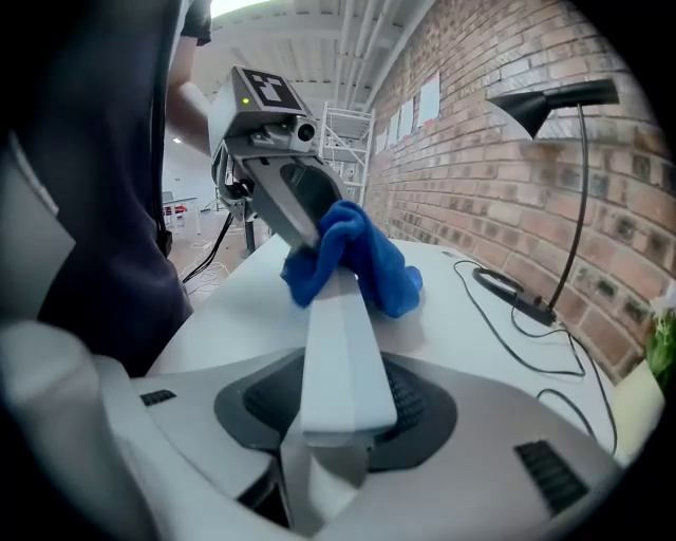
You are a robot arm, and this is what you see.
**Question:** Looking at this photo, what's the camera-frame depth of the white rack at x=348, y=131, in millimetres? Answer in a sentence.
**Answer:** Along the camera's viewing axis, the white rack at x=348, y=131 is 1960 mm out.

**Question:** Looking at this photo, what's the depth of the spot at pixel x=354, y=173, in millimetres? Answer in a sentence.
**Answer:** Along the camera's viewing axis, the spot at pixel x=354, y=173 is 2378 mm out.

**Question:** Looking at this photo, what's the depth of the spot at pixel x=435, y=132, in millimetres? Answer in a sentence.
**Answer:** Along the camera's viewing axis, the spot at pixel x=435, y=132 is 560 mm out.

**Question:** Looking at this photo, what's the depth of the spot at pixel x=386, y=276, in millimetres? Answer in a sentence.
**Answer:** Along the camera's viewing axis, the spot at pixel x=386, y=276 is 121 mm out.

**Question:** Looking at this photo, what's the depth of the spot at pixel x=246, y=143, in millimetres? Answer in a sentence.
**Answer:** Along the camera's viewing axis, the spot at pixel x=246, y=143 is 99 mm out.

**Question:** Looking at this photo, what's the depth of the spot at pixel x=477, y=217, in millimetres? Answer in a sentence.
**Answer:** Along the camera's viewing axis, the spot at pixel x=477, y=217 is 403 mm out.

